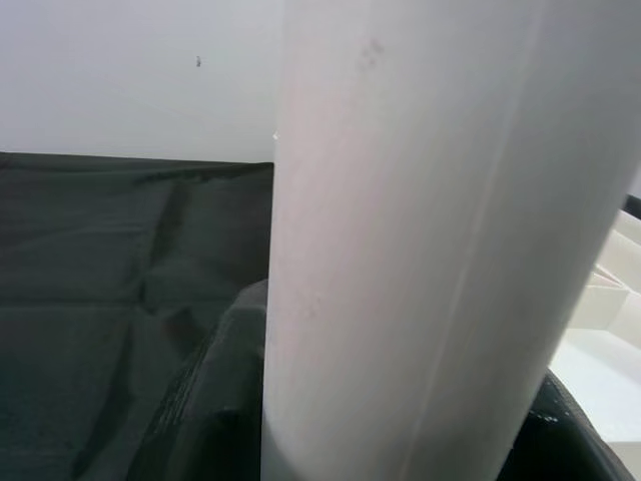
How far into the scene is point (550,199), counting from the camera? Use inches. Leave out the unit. 2.0
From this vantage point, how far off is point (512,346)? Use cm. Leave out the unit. 6.0
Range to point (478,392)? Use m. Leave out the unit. 0.062
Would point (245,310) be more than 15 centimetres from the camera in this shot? no
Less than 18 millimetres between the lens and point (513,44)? no
